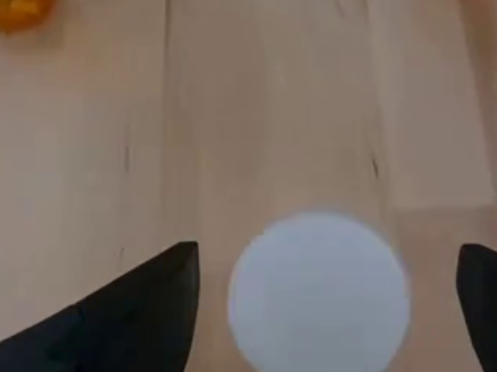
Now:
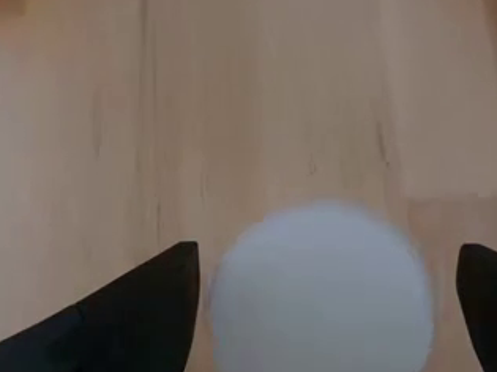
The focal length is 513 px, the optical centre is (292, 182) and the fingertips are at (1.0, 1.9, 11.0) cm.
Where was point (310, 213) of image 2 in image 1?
[312, 222]
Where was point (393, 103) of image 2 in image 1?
[384, 126]
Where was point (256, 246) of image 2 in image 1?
[269, 248]
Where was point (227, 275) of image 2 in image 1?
[240, 277]
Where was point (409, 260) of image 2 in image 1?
[393, 266]
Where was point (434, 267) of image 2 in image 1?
[418, 270]
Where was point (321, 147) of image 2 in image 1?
[320, 164]
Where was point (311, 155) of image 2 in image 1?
[311, 171]
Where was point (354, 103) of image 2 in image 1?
[349, 126]
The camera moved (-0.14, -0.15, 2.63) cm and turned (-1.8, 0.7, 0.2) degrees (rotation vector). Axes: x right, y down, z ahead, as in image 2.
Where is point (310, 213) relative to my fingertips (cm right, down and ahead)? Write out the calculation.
Match in image 1: (312, 222)
Lens distortion: small
Corrected for the turn = (312, 222) rotated by (1.8, -0.7, -0.2) degrees = (306, 206)
Disparity in y = 206 - 213 = -7 px, too small to triangulate
Depth by eye ~ 10.5 cm
Right of the camera = (x - centre x) * depth / focal length = (310 - 292) * 10.5 / 513 = 0.4 cm
Down from the camera = (y - centre y) * depth / focal length = (213 - 182) * 10.5 / 513 = 0.6 cm
From the fingertips = (right, down, depth) - fingertips = (0.4, 0.6, 10.5) - (1.0, 1.9, 11.0) = (-0.6, -1.3, -0.5) cm
Would closing now pinch that exact spot? maybe
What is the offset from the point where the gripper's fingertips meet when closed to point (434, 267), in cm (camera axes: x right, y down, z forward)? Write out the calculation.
Match in image 1: (418, 270)
Lens distortion: small
Corrected for the turn = (418, 270) rotated by (1.8, -0.7, -0.2) degrees = (411, 253)
Disparity in x = 411 - 434 = -23 px
Pixels from centre = 411 - 292 = 119 px
Depth = (focal length * move right - pixels from centre * move ahead) / disparity = (513 * (-0.14) - 119 * 2.63) / (-23) = (-71.82 - 312.97) / (-23) = -384.79 / (-23) = 16.7 cm
Right of the camera = (x - centre x) * depth / focal length = (434 - 292) * 16.7 / 513 = 4.6 cm
Down from the camera = (y - centre y) * depth / focal length = (267 - 182) * 16.7 / 513 = 2.8 cm
From the fingertips = (right, down, depth) - fingertips = (4.6, 2.8, 16.7) - (1.0, 1.9, 11.0) = (3.6, 0.9, 5.7) cm
Would closing now pinch that exact spot? no
